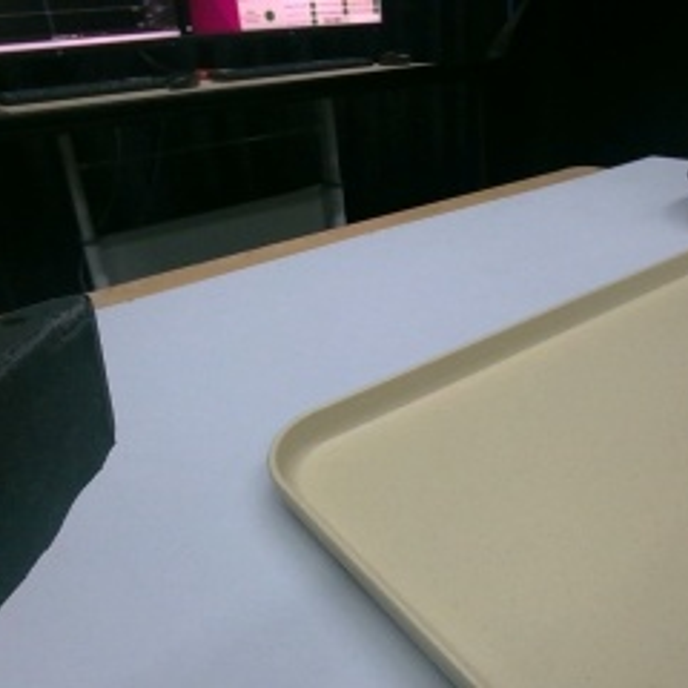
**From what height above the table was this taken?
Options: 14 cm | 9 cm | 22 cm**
14 cm

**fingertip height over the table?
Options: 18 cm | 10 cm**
10 cm

